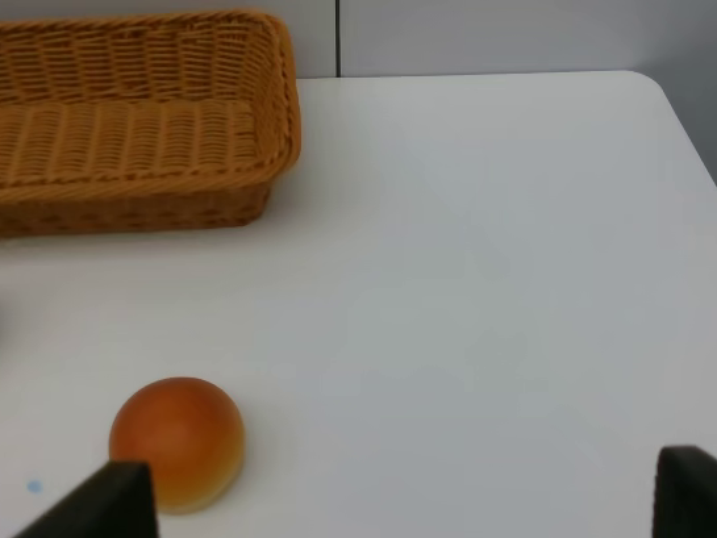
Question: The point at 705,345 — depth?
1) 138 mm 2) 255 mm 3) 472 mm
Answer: 3

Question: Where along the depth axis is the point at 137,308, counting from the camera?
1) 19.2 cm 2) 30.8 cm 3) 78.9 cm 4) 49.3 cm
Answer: 4

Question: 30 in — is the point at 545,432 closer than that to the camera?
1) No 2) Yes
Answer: 2

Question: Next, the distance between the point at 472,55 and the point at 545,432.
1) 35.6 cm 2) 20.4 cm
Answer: 1

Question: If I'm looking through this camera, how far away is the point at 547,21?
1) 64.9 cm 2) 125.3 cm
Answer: 1

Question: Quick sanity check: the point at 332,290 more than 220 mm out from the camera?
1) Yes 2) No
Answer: 1

